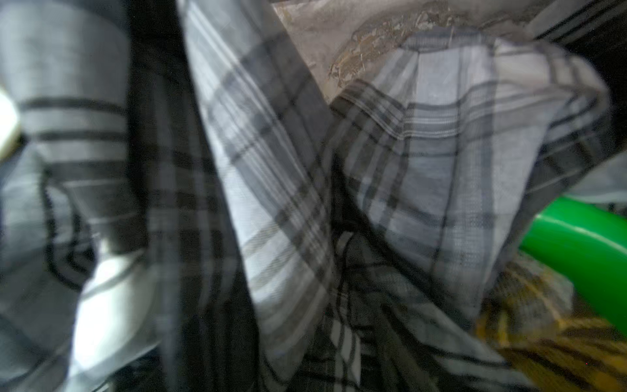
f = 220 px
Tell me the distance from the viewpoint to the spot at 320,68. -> About 23.4 centimetres.
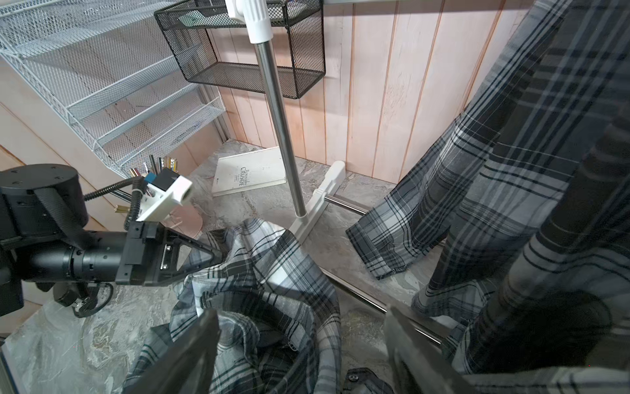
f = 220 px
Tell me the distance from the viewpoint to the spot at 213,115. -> About 67.3 centimetres.
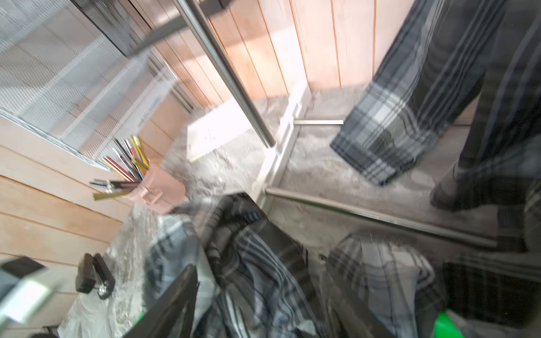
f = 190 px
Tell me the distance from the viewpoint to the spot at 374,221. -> About 27.9 centimetres.
